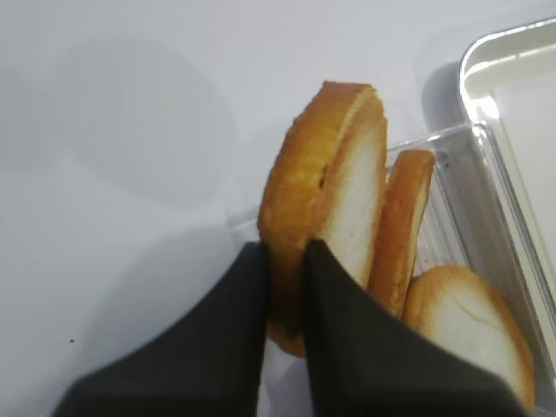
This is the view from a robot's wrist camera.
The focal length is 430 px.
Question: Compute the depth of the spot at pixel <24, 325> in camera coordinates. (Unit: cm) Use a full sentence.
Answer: The spot at pixel <24, 325> sits 29.0 cm from the camera.

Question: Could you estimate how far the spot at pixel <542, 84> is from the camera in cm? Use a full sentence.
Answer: Measured from the camera, the spot at pixel <542, 84> is 29.9 cm away.

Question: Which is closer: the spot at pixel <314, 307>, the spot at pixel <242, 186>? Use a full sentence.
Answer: Between the spot at pixel <314, 307> and the spot at pixel <242, 186>, the one more in the foreground is the spot at pixel <314, 307>.

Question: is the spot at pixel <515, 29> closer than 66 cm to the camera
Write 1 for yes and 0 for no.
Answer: 1

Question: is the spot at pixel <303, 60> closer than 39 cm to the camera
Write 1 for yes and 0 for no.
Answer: 1

